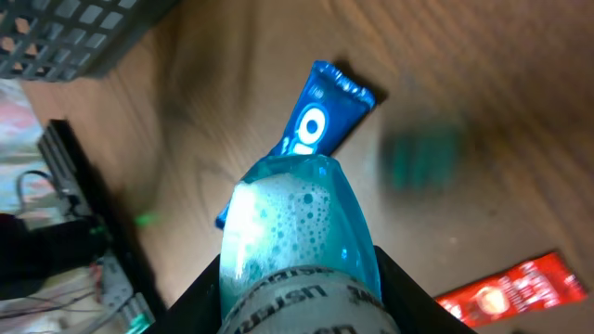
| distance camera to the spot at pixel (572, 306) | 20cm |
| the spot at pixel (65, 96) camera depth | 47cm |
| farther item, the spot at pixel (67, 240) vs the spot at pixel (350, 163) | the spot at pixel (67, 240) |
